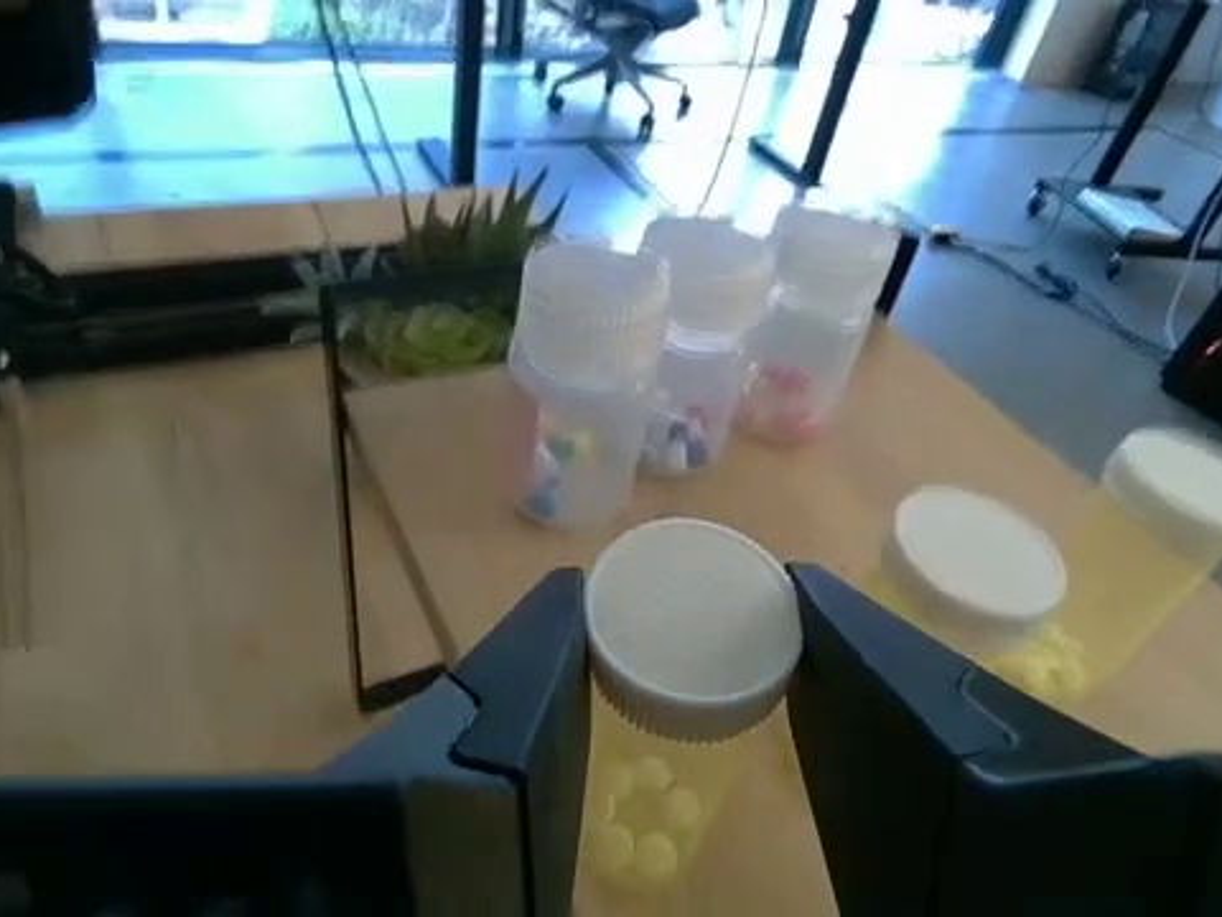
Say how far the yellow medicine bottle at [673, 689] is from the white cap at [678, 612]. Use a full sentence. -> Going straight from the yellow medicine bottle to the white cap covers 9 mm.
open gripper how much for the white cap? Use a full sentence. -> To fit around the white cap, the fingers should spread 23 mm.
